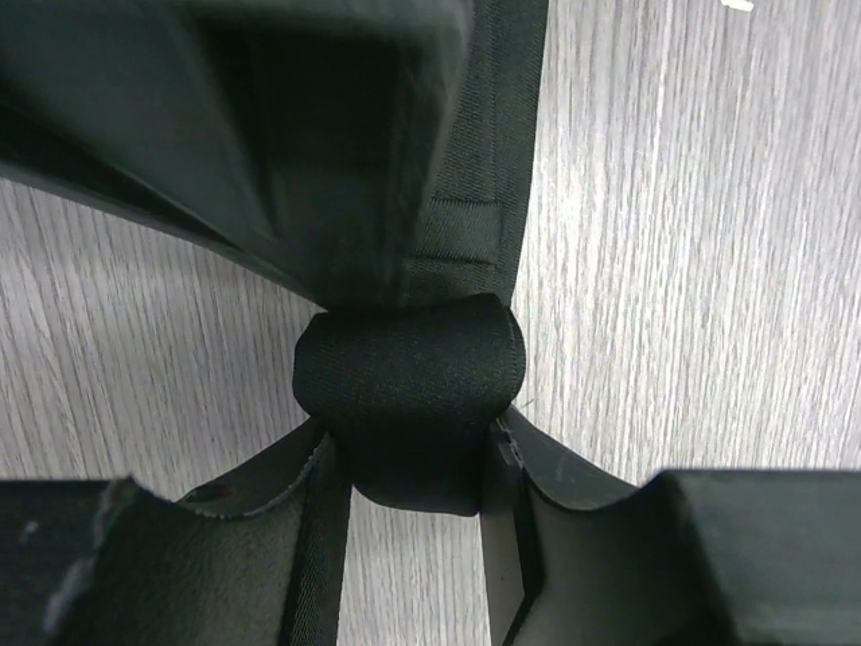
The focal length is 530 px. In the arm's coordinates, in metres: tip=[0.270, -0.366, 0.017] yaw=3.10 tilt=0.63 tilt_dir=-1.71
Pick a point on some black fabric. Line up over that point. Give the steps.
Black fabric: at (408, 386)
Going straight down, the gripper lands at: (419, 390)
Error right in the picture ≈ -0.006 m
Error up in the picture ≈ 0.016 m
Picture right, in the arm's axes = (cos(yaw), sin(yaw)) = (cos(3.10), sin(3.10)) = (-0.999, 0.042)
Picture up, in the arm's axes = (-sin(yaw), cos(yaw)) = (-0.042, -0.999)
Move = error right · picture right + error up · picture up = -0.006 · (-0.999, 0.042) + 0.016 · (-0.042, -0.999) = (0.005, -0.016) m
Goal = tip + move = (0.270, -0.366) + (0.005, -0.016) = (0.275, -0.382) m
Distance to move = √(0.005² + (-0.016)²) = 0.017 m
Lined up already (within 0.02 m)? 0.017 < 0.02, so yes
